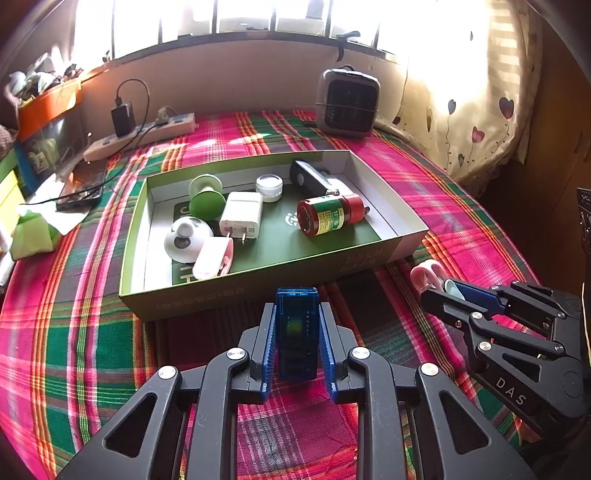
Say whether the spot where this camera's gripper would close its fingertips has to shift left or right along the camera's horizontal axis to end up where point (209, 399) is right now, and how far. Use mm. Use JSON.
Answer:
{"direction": "left", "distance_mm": 25}

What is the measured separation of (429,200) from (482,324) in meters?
0.230

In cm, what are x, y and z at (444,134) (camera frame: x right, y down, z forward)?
(39.6, -30.8, 44.6)

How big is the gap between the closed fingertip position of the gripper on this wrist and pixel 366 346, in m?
0.058

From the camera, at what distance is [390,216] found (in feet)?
0.713

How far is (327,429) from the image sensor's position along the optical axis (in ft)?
0.333

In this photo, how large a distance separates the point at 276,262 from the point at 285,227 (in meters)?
0.041

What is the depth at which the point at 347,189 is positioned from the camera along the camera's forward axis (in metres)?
0.237

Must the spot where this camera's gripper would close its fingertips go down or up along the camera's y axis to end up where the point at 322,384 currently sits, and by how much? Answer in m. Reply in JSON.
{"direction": "down", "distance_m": 0.047}

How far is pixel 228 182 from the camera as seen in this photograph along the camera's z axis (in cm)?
23.1

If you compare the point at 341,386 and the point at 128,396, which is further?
the point at 128,396

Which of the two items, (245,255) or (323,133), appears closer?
(245,255)

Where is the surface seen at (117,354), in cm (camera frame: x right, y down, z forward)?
(-12.5, 7.3, 11.2)

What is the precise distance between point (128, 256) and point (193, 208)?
74 mm

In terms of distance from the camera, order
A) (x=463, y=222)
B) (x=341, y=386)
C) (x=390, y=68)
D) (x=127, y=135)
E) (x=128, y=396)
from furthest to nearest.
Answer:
(x=390, y=68), (x=127, y=135), (x=463, y=222), (x=128, y=396), (x=341, y=386)

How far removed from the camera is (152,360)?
11.6cm

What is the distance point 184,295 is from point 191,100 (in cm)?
53.2

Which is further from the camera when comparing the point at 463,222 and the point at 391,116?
the point at 391,116

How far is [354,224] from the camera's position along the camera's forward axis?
21.6cm

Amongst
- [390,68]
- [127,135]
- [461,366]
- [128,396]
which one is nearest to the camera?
[128,396]

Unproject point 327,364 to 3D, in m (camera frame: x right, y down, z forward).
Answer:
(0.012, 0.044, 0.079)

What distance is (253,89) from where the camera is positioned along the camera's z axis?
0.448 m

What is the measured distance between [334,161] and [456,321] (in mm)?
221

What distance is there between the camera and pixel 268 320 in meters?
0.102

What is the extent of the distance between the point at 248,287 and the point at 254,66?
1.770 feet

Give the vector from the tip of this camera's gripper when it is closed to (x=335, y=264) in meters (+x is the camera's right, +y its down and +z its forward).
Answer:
(0.028, -0.026, 0.023)

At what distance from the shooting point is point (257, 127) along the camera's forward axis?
387 mm
